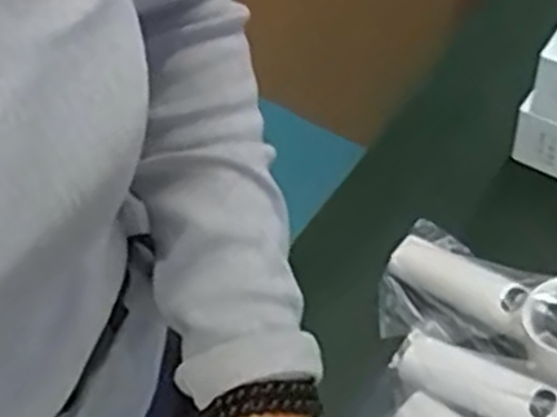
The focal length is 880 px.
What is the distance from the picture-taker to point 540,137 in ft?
2.18

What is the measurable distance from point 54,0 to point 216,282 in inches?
6.57

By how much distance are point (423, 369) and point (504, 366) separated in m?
0.05

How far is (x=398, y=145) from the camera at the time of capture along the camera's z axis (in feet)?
2.29

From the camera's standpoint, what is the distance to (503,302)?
1.846 ft

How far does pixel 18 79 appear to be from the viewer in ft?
0.75

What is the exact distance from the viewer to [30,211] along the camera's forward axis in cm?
24.7

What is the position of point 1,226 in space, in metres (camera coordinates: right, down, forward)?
(-0.074, 0.005, 0.240)

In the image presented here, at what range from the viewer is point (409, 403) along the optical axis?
552 mm

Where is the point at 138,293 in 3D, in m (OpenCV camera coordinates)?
(-0.068, 0.041, 0.440)

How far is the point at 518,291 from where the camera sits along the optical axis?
1.881 ft

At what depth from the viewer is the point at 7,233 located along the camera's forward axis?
24.3cm

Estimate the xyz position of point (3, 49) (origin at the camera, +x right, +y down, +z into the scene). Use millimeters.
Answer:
(-70, -40, 222)

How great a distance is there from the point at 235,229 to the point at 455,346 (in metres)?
0.26

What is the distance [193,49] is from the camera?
396 mm
